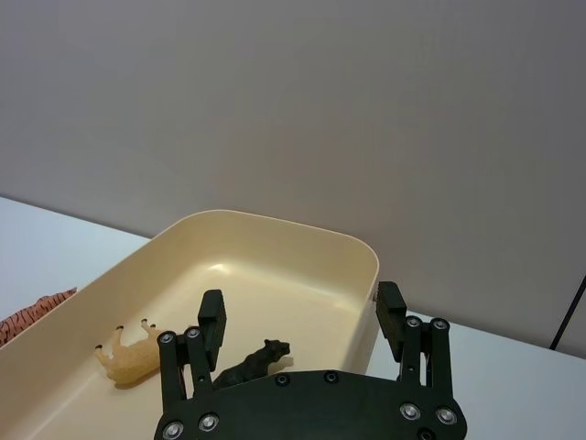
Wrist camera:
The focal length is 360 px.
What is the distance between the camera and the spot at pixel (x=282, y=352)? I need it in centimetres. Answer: Approximately 35.1 cm.
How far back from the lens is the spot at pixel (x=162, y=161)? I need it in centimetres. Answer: Approximately 46.9 cm.
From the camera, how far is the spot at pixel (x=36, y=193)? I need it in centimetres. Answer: Approximately 62.1 cm.
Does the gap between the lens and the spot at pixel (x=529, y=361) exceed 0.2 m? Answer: Yes.
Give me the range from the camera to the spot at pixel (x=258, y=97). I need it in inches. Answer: Approximately 14.6 in.
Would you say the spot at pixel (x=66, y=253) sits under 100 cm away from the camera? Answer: Yes.
